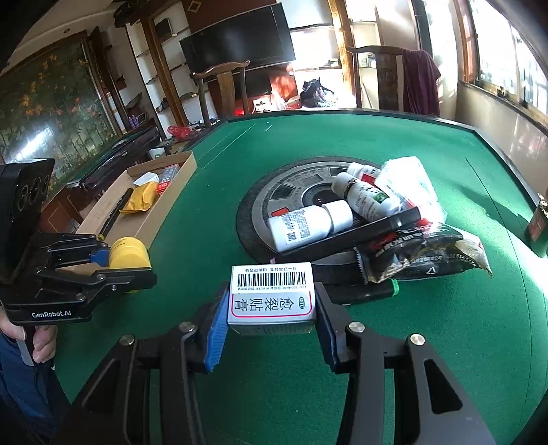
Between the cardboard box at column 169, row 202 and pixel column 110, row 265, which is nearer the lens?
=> The nearer one is pixel column 110, row 265.
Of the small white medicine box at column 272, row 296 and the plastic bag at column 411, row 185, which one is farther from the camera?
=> The plastic bag is deeper.
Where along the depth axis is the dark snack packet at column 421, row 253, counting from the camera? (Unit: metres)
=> 0.130 meters.
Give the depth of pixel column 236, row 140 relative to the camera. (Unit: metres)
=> Estimated at 0.484 meters.
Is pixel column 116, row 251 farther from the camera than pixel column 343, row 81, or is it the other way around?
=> Pixel column 343, row 81 is further away.
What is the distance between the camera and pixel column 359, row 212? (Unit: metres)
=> Close to 0.202 meters.
